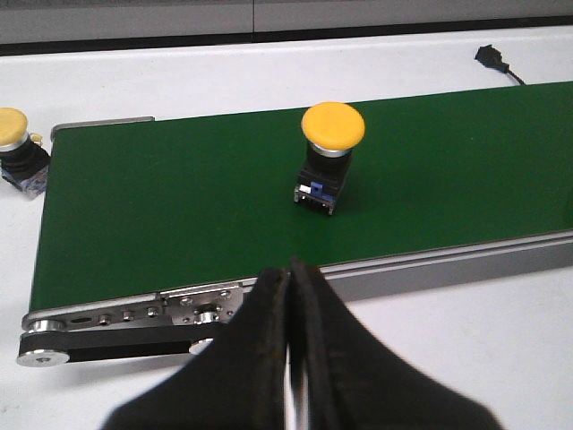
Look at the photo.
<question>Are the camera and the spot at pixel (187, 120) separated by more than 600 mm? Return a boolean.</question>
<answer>False</answer>
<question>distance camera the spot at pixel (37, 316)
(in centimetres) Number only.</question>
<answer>26.1</answer>
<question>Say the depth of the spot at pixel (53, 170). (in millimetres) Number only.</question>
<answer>325</answer>
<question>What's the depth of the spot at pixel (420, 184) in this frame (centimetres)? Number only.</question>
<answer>33.6</answer>
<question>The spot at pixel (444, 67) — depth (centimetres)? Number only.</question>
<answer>52.9</answer>
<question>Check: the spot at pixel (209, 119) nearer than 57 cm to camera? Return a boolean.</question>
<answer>True</answer>
